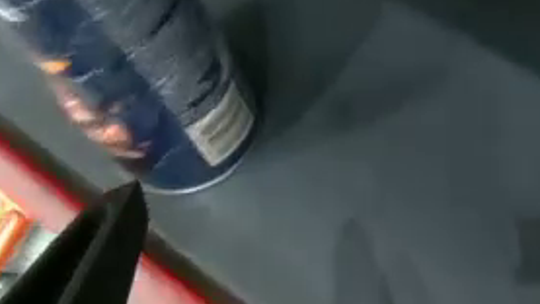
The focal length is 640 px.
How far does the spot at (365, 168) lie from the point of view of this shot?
It's 0.264 m away.
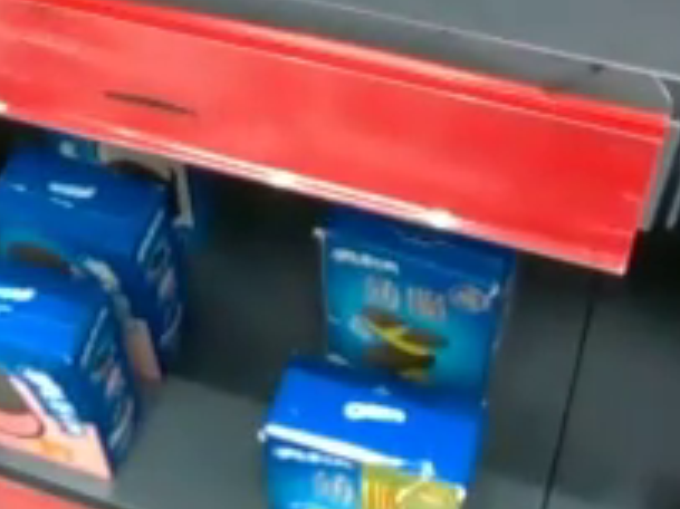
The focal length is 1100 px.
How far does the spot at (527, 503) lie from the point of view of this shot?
It's 0.617 m away.
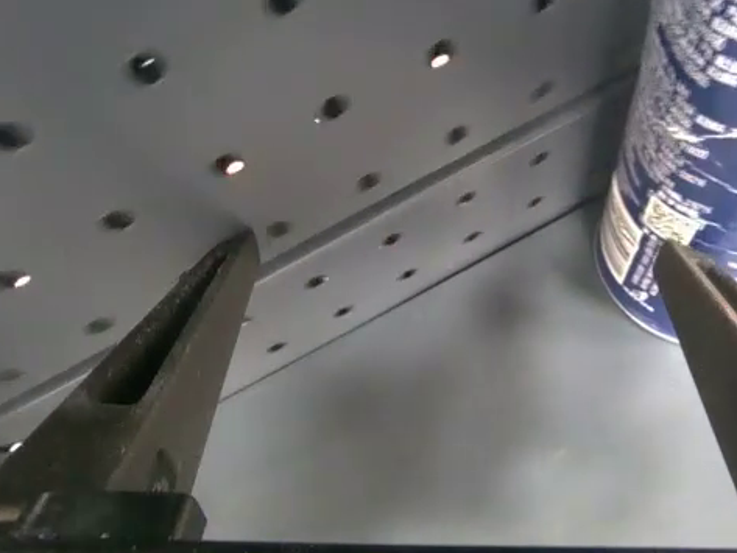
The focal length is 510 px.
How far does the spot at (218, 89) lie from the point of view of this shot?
It's 0.088 m away.
